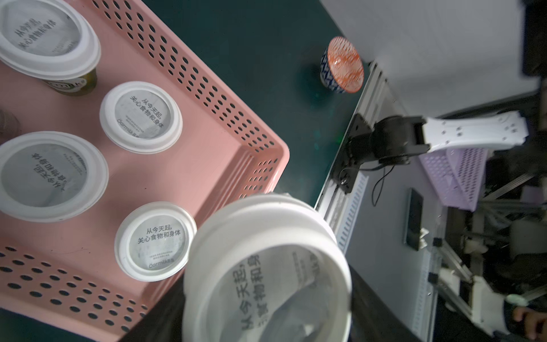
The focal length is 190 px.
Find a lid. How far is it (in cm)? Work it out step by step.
Location: (141, 119)
Edges: (132, 151), (149, 83)
Span in pixels = sqrt((149 - 132)^2 + (151 - 83)^2) = 70 px
Actual span: about 6.7 cm
Depth = focal length * actual span / span in pixels = 190 * 6.7 / 70 = 18.2 cm
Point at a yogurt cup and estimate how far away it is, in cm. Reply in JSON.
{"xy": [54, 169], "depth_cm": 16.2}
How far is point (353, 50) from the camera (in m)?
0.43
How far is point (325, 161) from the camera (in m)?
0.42
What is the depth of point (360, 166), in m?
0.46
